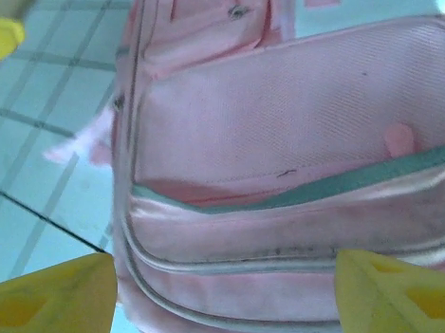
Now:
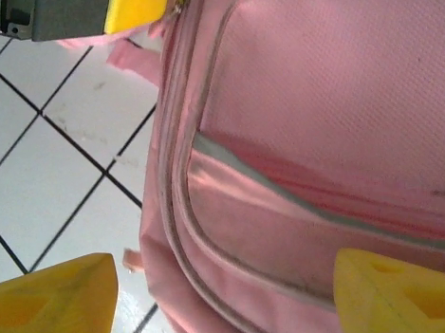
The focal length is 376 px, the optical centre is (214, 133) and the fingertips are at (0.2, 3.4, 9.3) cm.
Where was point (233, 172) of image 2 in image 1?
[159, 204]
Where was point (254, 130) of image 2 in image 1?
[169, 172]
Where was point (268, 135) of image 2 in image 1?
[178, 172]
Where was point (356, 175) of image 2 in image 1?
[234, 181]
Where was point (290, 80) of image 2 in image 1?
[187, 132]
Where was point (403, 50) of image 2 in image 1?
[249, 94]
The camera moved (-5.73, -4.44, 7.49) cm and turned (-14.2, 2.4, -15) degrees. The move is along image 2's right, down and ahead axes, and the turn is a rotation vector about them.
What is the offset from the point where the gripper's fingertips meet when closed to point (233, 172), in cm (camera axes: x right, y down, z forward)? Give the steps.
Same point in image 1: (159, 204)
Lens distortion: small
Without the rotation = (159, 204) rotated by (14.2, -2.4, 15) degrees = (139, 93)
Disparity in x = 139 - 233 = -94 px
Pixels from centre = 139 - 214 = -75 px
Depth = (focal length * move right - pixels from centre * move ahead) / disparity = (376 * (-5.73) - (-75) * 7.49) / (-94) = (-2154.48 - (-561.75)) / (-94) = -1592.73 / (-94) = 16.9 cm
Right of the camera = (x - centre x) * depth / focal length = (233 - 214) * 16.9 / 376 = 0.9 cm
Down from the camera = (y - centre y) * depth / focal length = (172 - 133) * 16.9 / 376 = 1.8 cm
Offset = (right, down, depth) - fingertips = (0.9, 1.8, 16.9) - (0.2, 3.4, 9.3) = (0.7, -1.6, 7.6) cm
Is that point where the fingertips would close? no
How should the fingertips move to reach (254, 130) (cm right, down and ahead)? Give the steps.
Same point in image 1: (169, 172)
Lens distortion: small
Without the rotation = (169, 172) rotated by (14.2, -2.4, 15) degrees = (156, 64)
Disparity in x = 156 - 254 = -98 px
Pixels from centre = 156 - 214 = -58 px
Depth = (focal length * move right - pixels from centre * move ahead) / disparity = (376 * (-5.73) - (-58) * 7.49) / (-98) = (-2154.48 - (-434.42)) / (-98) = -1720.06 / (-98) = 17.6 cm
Right of the camera = (x - centre x) * depth / focal length = (254 - 214) * 17.6 / 376 = 1.9 cm
Down from the camera = (y - centre y) * depth / focal length = (130 - 133) * 17.6 / 376 = -0.1 cm
Offset = (right, down, depth) - fingertips = (1.9, -0.1, 17.6) - (0.2, 3.4, 9.3) = (1.7, -3.5, 8.3) cm
Is that point where the fingertips would close? no
